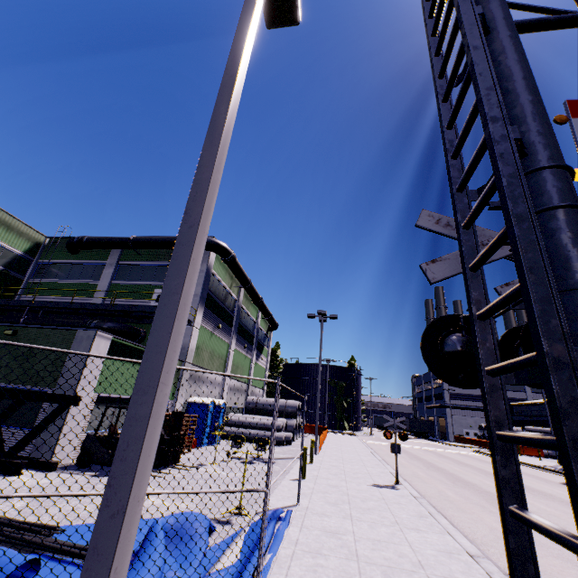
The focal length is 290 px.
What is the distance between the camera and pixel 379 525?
7676mm

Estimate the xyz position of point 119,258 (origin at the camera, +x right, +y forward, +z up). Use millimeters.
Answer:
(-14136, 24125, 2526)

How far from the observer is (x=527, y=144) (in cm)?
254

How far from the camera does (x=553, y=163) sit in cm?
236

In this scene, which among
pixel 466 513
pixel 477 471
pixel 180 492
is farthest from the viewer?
pixel 477 471

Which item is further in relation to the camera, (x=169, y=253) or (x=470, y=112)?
(x=169, y=253)

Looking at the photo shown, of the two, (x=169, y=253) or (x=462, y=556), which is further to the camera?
(x=169, y=253)

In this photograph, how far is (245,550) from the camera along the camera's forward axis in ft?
18.0

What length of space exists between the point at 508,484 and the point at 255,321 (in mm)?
34961

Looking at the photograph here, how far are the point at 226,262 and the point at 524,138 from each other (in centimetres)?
2212

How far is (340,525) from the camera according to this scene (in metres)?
7.40

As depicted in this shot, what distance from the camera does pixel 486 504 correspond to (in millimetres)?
12102

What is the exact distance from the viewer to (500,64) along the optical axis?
300 cm

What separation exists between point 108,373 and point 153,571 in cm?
1123

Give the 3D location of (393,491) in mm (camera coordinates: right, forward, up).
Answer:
(4137, 11461, -8041)

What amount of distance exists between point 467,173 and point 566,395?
7.11ft

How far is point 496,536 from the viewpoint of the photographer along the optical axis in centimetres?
848

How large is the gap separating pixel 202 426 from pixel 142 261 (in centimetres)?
1386

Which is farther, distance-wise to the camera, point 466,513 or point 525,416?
point 525,416

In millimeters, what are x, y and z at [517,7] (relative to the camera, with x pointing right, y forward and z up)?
(3323, 4211, 4099)

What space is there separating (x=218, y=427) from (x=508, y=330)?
1378 centimetres

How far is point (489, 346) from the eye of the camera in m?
2.46

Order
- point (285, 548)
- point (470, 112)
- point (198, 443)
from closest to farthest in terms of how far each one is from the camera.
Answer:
point (470, 112) → point (285, 548) → point (198, 443)
